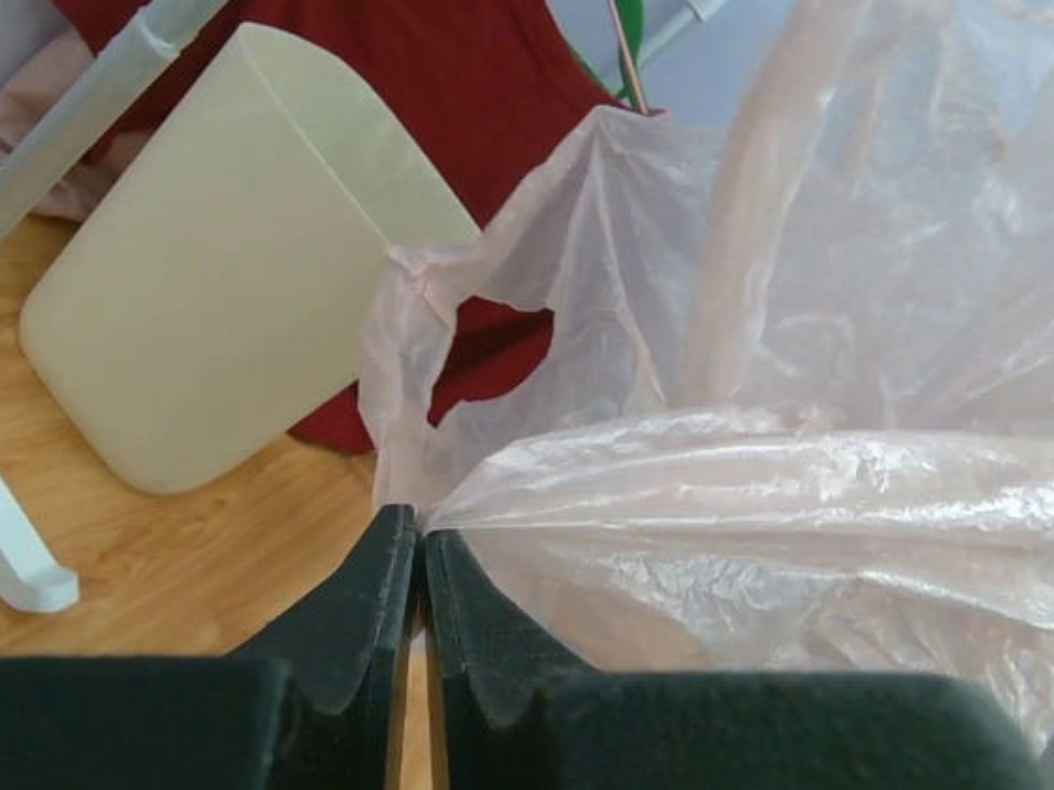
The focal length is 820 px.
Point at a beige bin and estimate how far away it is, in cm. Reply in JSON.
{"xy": [202, 296], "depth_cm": 48.6}
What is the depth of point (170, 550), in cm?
56.2
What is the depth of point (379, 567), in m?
0.111
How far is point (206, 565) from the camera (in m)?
0.582
